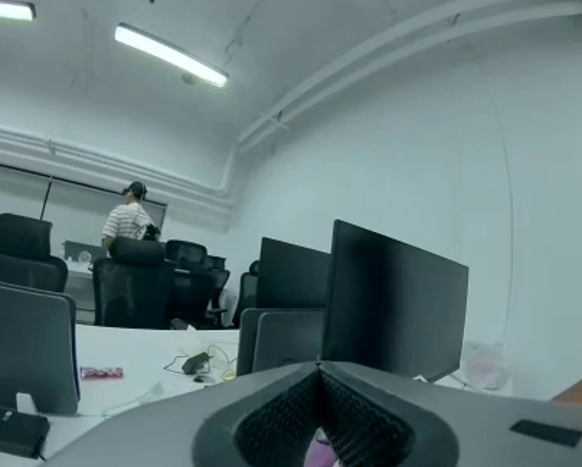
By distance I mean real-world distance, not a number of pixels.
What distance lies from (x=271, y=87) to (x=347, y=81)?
1.353 m

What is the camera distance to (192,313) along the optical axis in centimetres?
158.7

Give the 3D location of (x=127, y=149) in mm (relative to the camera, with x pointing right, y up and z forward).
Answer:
(-2392, 1256, 2784)

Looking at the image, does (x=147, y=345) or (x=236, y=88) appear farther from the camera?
(x=236, y=88)

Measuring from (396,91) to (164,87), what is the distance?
122.64 inches

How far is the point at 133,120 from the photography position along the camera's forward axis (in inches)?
109.62

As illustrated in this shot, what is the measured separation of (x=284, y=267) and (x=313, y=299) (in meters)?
0.191

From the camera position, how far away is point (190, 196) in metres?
3.473

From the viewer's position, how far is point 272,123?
272.4 cm

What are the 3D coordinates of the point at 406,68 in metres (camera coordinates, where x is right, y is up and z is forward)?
(1.033, 1.600, 1.642)

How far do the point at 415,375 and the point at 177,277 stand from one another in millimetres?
1540

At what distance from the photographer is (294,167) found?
8.864ft

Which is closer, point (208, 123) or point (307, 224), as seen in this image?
point (307, 224)

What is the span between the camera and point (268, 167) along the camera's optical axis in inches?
128.62

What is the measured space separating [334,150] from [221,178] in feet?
7.291

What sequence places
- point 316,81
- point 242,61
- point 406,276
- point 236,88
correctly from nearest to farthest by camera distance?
point 406,276, point 316,81, point 242,61, point 236,88

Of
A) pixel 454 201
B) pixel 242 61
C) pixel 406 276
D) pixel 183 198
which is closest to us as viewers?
pixel 406 276

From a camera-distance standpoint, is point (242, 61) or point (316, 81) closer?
point (316, 81)

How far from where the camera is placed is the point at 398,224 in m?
1.429

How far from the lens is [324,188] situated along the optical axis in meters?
2.161

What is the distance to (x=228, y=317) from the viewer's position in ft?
9.976

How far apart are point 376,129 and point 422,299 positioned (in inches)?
70.41

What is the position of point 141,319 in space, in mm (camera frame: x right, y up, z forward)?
(-1037, -559, 1299)
